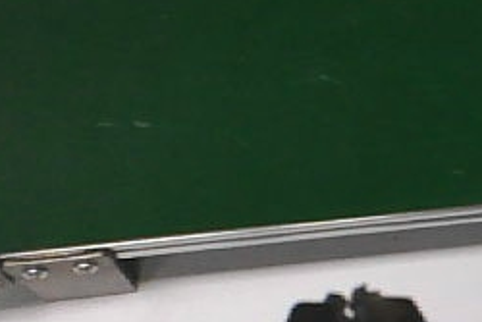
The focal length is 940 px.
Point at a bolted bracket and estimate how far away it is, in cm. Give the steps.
Location: (81, 274)
Edge pixels: (12, 280), (136, 269)
Span in pixels = √((136 - 12)² + (280 - 269)²) = 124 px
Physical span ≈ 4.5 cm
Distance from the camera = focal length × physical span / span in pixels = 940 × 4.5 / 124 = 34.1 cm
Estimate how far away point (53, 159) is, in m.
0.31
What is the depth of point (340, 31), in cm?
32.7
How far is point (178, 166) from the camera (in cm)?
30.9
